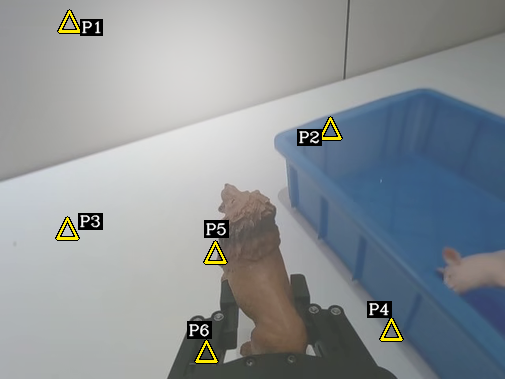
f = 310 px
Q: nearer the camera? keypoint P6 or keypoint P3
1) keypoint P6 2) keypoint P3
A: 1
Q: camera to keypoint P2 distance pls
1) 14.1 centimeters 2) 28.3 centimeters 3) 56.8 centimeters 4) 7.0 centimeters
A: 2
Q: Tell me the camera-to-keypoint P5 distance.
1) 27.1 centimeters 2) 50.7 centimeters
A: 1
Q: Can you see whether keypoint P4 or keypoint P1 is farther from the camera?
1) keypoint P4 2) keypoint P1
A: 2
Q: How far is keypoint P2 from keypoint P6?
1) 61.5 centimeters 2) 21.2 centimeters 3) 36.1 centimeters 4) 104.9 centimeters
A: 2
